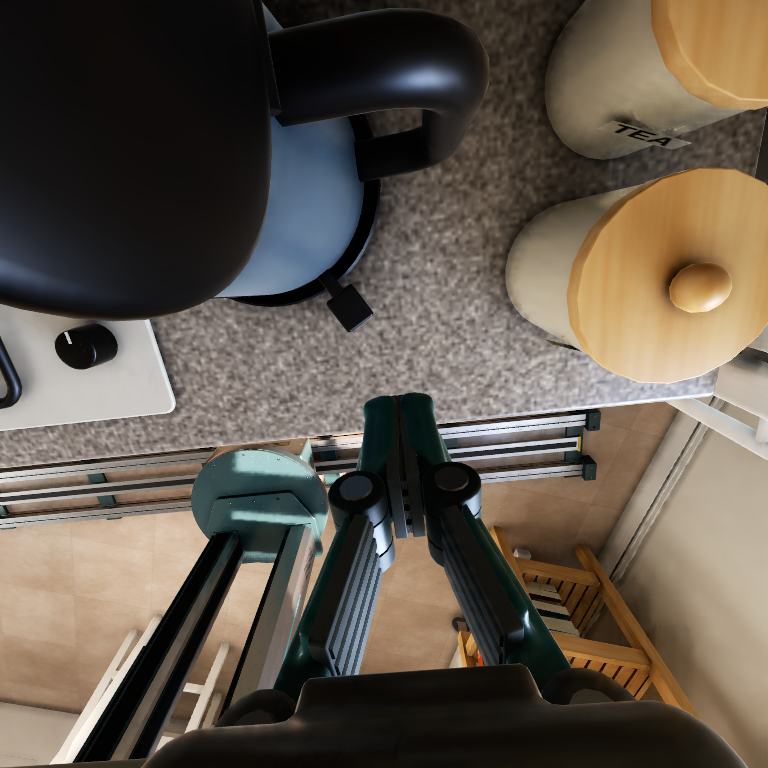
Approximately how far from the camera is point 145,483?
146.1cm

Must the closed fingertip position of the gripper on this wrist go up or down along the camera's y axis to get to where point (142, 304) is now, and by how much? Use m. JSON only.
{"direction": "up", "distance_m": 0.032}

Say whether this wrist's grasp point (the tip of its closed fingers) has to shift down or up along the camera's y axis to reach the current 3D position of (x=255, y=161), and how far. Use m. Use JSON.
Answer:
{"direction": "up", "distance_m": 0.070}

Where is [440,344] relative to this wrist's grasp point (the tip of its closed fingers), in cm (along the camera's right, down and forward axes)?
(4.5, -5.6, 21.6)

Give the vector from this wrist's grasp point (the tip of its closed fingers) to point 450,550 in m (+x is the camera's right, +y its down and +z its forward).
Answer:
(0.009, 0.018, -0.045)

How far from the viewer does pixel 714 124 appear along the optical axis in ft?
0.95

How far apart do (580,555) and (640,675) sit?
43.7 cm

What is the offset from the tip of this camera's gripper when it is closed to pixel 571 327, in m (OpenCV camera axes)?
(0.098, -0.052, 0.082)

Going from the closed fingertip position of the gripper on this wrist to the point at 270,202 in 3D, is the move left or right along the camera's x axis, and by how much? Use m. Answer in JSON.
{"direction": "left", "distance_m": 0.046}

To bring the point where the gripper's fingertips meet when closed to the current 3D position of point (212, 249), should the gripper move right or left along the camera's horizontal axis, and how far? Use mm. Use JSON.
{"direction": "left", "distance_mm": 37}

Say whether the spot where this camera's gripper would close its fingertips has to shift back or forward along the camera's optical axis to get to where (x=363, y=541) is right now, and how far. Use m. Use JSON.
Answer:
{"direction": "back", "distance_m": 0.047}

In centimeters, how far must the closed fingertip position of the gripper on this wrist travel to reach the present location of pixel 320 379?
24.0

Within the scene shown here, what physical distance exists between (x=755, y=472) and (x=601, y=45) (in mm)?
1338

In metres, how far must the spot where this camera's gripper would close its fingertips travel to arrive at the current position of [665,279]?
0.17

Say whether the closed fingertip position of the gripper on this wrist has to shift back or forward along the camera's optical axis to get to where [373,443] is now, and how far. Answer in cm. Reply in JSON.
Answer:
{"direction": "back", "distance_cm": 1.8}

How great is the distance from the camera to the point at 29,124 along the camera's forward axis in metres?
0.04

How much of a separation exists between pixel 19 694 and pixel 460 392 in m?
2.88

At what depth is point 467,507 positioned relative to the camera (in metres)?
0.09

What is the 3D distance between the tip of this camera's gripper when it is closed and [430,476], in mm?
36

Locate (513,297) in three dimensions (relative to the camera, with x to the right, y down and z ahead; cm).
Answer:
(10.7, -7.2, 32.1)
